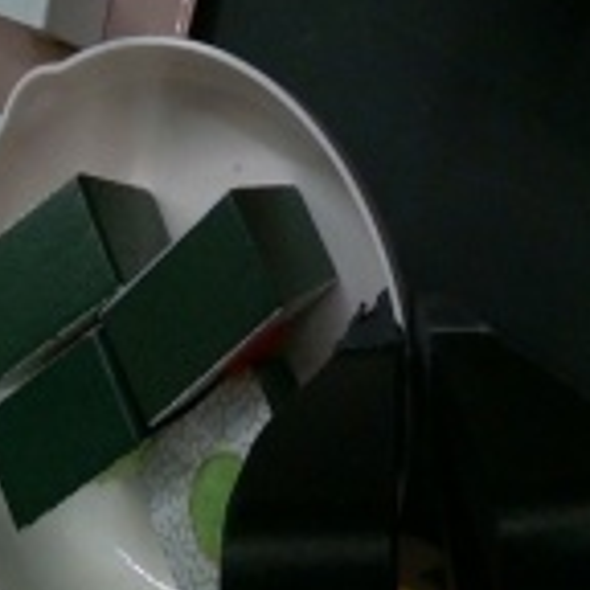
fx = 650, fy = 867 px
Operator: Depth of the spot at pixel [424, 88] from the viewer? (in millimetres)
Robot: approximately 248 millimetres
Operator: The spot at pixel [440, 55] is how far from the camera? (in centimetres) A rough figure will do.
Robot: approximately 25 centimetres
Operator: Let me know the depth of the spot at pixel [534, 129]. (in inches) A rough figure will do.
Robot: approximately 9 inches
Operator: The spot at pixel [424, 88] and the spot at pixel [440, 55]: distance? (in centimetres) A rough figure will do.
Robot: approximately 1 centimetre
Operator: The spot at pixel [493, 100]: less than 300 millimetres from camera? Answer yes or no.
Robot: yes
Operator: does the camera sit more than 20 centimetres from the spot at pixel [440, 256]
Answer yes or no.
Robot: yes
